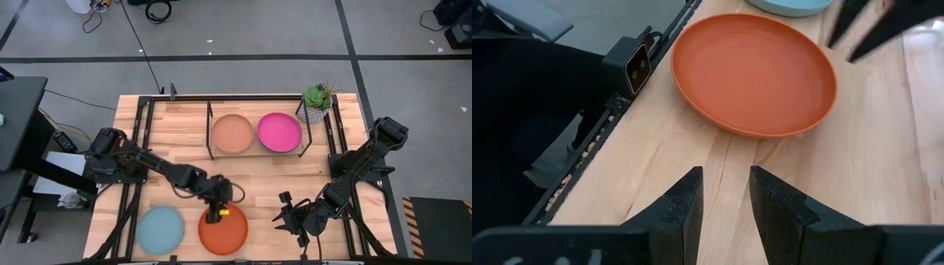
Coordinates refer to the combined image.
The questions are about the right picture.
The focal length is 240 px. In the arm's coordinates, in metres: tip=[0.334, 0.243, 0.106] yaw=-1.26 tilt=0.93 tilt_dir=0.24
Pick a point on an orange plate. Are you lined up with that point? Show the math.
Orange plate: pixel (752, 66)
Spot straight below the gripper: (706, 226)
Error right in the picture ≈ 0.058 m
Error up in the picture ≈ 0.193 m
Picture right, in the arm's axes = (cos(yaw), sin(yaw)) = (cos(-1.26), sin(-1.26)) = (0.306, -0.952)
Picture up, in the arm's axes = (-sin(yaw), cos(yaw)) = (0.952, 0.306)
Move = error right × picture right + error up × picture up = 0.058 × (0.306, -0.952) + 0.193 × (0.952, 0.306) = (0.201, 0.004) m
New position = tip + move = (0.334, 0.243) + (0.201, 0.004) = (0.535, 0.247) m
Length of the move = √(0.201² + 0.004²) = 0.201 m
Lined up (within 0.02 m)? 0.201 ≥ 0.02, so no
